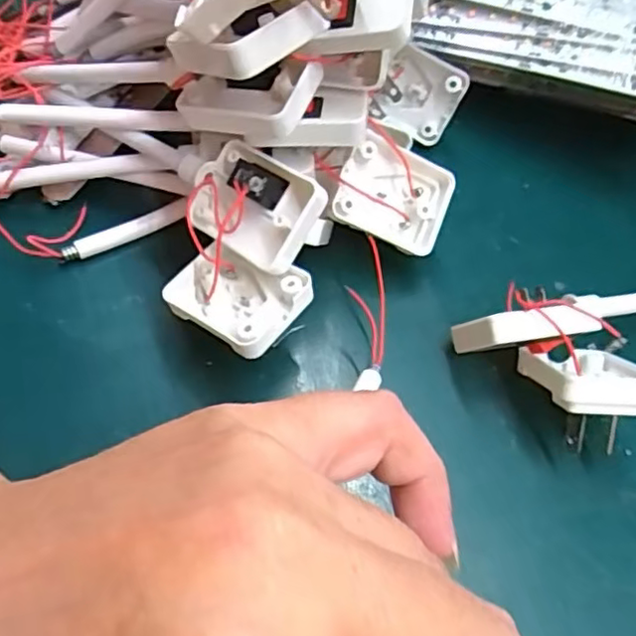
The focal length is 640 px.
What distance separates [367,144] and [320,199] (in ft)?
0.146

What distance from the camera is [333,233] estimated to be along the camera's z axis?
290 millimetres

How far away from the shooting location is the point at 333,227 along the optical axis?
0.289m

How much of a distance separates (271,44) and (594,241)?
0.650 feet

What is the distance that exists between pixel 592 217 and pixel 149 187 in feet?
0.706

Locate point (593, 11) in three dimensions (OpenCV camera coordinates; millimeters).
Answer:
(130, -145, 304)

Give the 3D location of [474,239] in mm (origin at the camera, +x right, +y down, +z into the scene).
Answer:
(73, -37, 301)

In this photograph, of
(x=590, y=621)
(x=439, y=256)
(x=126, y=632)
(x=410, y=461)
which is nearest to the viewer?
(x=126, y=632)

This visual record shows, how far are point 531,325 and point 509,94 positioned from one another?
0.164 meters

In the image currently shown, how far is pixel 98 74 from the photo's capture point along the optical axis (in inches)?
10.54

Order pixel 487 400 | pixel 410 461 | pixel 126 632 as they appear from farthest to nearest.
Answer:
pixel 487 400
pixel 410 461
pixel 126 632

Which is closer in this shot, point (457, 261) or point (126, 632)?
point (126, 632)

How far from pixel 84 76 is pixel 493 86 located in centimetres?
20.5

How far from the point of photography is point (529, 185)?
0.326 meters

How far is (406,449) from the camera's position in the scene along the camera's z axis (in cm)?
14.4

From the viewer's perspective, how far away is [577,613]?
0.731ft

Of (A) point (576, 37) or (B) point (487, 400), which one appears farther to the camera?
(A) point (576, 37)

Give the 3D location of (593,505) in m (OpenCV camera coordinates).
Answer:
(0.104, 0.071, 0.243)

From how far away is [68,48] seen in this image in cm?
29.1

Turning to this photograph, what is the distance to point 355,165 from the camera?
10.56 inches

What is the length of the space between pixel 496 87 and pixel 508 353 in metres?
0.154

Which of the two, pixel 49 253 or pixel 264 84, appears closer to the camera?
pixel 264 84

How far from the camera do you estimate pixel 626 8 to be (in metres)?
0.302
